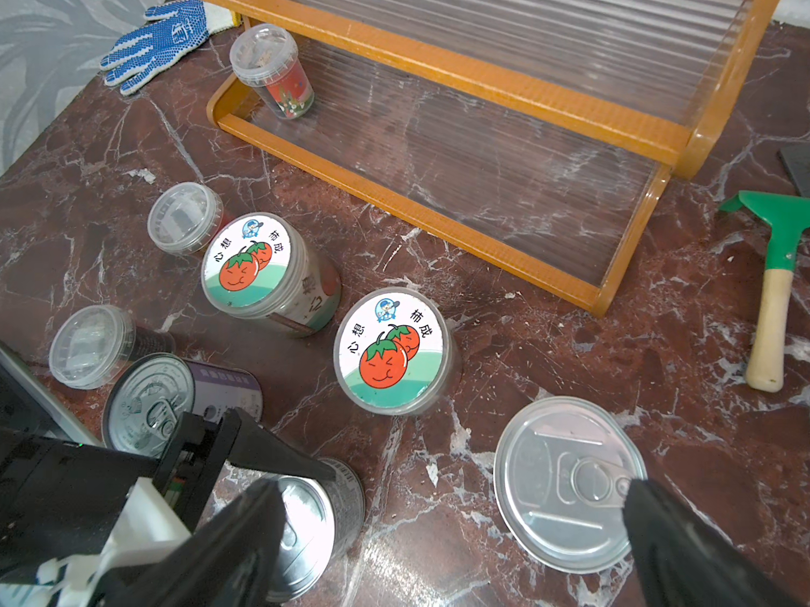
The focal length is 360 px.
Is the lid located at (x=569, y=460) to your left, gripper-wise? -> No.
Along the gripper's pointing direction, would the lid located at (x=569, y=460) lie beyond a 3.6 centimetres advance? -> Yes.
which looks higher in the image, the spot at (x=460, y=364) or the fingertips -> The spot at (x=460, y=364).
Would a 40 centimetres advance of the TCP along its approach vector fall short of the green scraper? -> No.
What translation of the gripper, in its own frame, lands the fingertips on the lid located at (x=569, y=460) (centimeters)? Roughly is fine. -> 6 right; 7 down; 7 forward
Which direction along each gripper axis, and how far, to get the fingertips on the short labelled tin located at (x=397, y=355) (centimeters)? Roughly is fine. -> 4 left; 6 down; 14 forward
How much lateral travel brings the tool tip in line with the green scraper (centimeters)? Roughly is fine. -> 27 right
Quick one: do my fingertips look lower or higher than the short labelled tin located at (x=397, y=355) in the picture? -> Lower.
